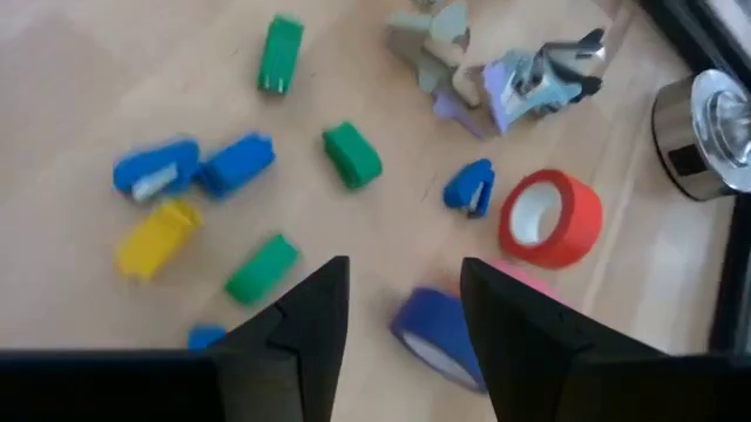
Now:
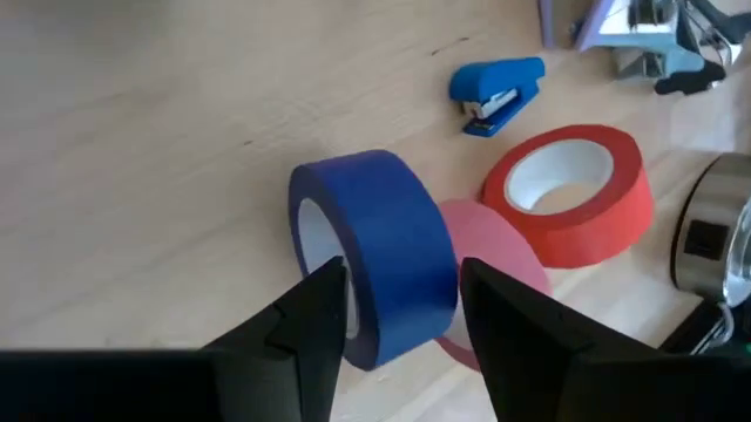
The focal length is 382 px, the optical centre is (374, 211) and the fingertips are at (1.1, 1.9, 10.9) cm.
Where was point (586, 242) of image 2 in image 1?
[574, 242]
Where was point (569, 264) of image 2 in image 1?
[574, 258]
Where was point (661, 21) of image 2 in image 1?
[538, 81]
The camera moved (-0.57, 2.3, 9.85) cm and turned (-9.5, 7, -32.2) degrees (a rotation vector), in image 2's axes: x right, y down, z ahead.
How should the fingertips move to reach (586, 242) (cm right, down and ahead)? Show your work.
In image 1: (574, 242)
Lens distortion: small
With the camera's turn undone = (574, 242) rotated by (9.5, -7, 32.2) degrees = (490, 264)
Parallax in x = 490 − 586 = -96 px
Pixels from centre = 490 − 374 = 116 px
Depth = (focal length × move right − pixels from centre × move ahead) ÷ parallax = (382 × (-0.57) − 116 × 9.85) ÷ (-96) = (-217.74 − 1142.6) ÷ (-96) = -1360.34 ÷ (-96) = 14.2 cm
Right of the camera = (x − centre x) × depth ÷ focal length = (586 − 374) × 14.2 ÷ 382 = 7.9 cm
Down from the camera = (y − centre y) × depth ÷ focal length = (242 − 211) × 14.2 ÷ 382 = 1.2 cm
From the fingertips = (right, down, depth) − fingertips = (7.9, 1.2, 14.2) − (1.1, 1.9, 10.9) = (6.8, -0.7, 3.3) cm
If I closed now, would that point be between the fingertips? no
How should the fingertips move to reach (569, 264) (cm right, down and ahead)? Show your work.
In image 1: (574, 258)
Lens distortion: small
With the camera's turn undone = (574, 258) rotated by (9.5, -7, 32.2) degrees = (481, 277)
Parallax in x = 481 − 569 = -88 px
Pixels from centre = 481 − 374 = 107 px
Depth = (focal length × move right − pixels from centre × move ahead) ÷ parallax = (382 × (-0.57) − 107 × 9.85) ÷ (-88) = (-217.74 − 1053.95) ÷ (-88) = -1271.69 ÷ (-88) = 14.5 cm
Right of the camera = (x − centre x) × depth ÷ focal length = (569 − 374) × 14.5 ÷ 382 = 7.4 cm
Down from the camera = (y − centre y) × depth ÷ focal length = (264 − 211) × 14.5 ÷ 382 = 2.0 cm
From the fingertips = (right, down, depth) − fingertips = (7.4, 2.0, 14.5) − (1.1, 1.9, 10.9) = (6.3, 0.1, 3.6) cm
If I closed now, would that point be between the fingertips? no
